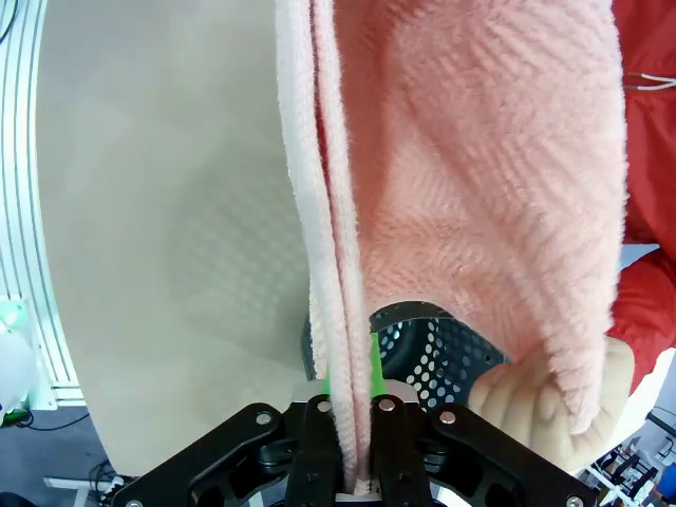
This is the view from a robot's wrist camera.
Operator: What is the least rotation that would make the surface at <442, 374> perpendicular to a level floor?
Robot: About 6 deg
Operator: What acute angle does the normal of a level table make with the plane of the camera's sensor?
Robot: About 67 deg
